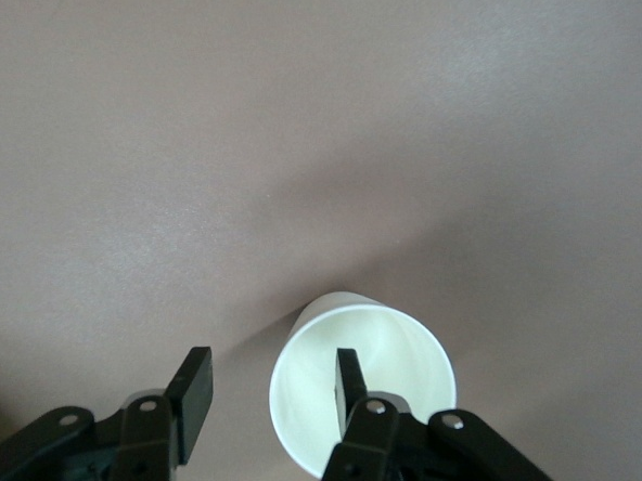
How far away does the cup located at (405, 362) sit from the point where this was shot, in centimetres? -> It's roughly 22.1 centimetres from the lens.
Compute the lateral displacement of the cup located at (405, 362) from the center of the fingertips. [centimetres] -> It comes to 6.6 centimetres to the right.
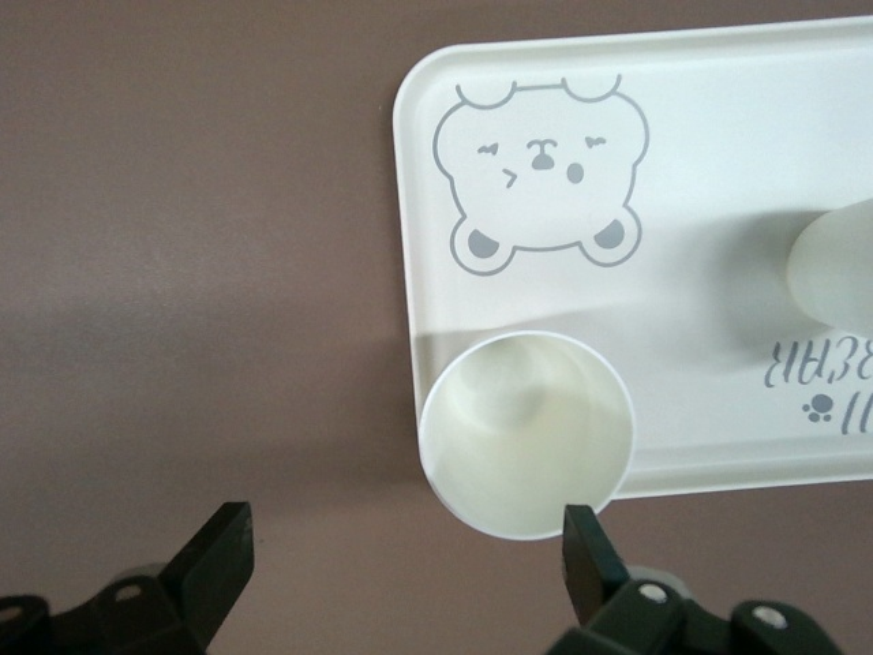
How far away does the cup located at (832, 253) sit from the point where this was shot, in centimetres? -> It's roughly 22.9 centimetres from the lens.
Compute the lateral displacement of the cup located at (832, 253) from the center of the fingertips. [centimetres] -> It comes to 18.2 centimetres to the right.
